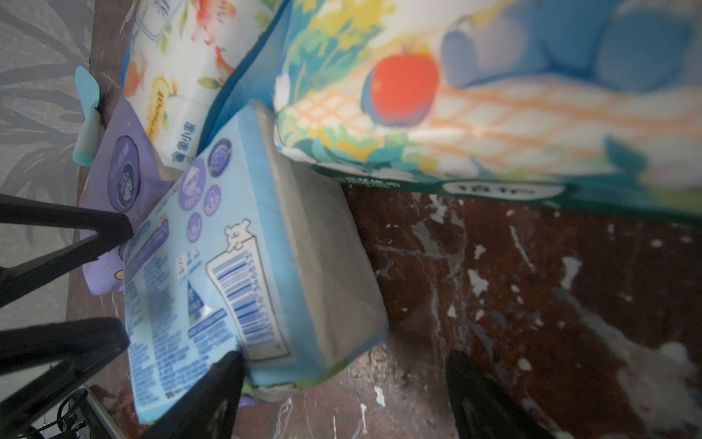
L/R offset to the blue-white pack at [249, 271] from the tips? No need to be exact. Reply in plain English.
About 0.03 m to the left, I think.

I need the approach-axis distance from the fingertips to the purple pack at [125, 186]. No need to be exact. Reply in plain English.
Around 0.08 m forward.

Find the left/right offset of the purple pack at [125, 186] relative to the tips of the gripper. No need to be exact. Reply in plain English.
Approximately 0.14 m to the left.

What distance separates the blue-white pack at [249, 271] from the camera? No need to be exact. Reply in plain English.
Roughly 0.08 m from the viewpoint.

